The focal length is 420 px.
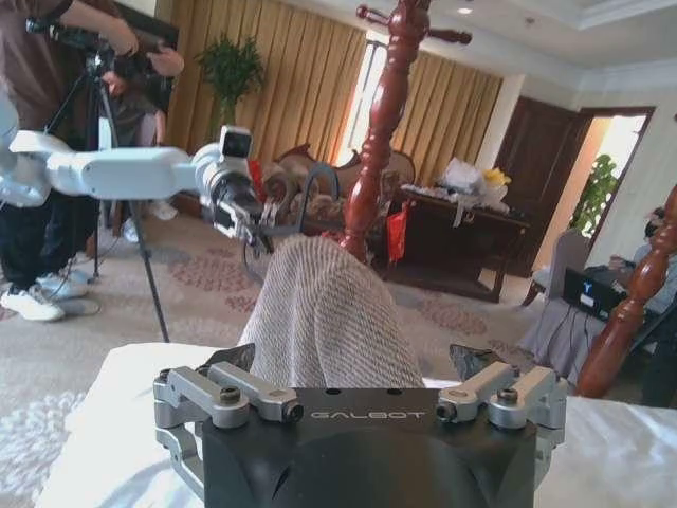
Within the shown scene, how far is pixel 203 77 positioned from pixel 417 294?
11.288ft

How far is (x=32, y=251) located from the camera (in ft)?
5.671

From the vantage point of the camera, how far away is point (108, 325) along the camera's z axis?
190.4 centimetres

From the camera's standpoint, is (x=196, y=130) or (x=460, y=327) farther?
(x=196, y=130)

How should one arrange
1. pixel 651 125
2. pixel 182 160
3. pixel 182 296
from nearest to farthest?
1. pixel 182 160
2. pixel 182 296
3. pixel 651 125

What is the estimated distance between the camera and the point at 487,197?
3623 mm

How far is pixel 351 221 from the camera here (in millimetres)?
986

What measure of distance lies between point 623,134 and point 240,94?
13.356 feet

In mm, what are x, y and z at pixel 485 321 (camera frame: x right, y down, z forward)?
(1219, 516, 3330)

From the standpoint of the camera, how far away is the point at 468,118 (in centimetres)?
550.1

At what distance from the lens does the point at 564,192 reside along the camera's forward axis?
4.973 metres

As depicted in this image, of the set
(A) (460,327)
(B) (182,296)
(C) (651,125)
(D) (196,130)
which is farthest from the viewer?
(D) (196,130)

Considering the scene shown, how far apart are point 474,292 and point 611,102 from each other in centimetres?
263.9

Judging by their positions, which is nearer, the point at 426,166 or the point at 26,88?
the point at 26,88

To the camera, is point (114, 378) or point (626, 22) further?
point (626, 22)

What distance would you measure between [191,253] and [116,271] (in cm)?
69.1

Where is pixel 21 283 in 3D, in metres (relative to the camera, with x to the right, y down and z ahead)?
(-1.342, 0.111, 1.767)

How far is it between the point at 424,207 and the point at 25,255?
2.709 meters

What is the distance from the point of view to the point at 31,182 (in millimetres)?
663

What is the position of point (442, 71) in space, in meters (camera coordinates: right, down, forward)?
(1.382, -2.356, 5.226)

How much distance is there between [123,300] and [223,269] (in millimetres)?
884

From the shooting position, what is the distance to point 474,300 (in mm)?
3792

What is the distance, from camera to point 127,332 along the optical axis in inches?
74.43
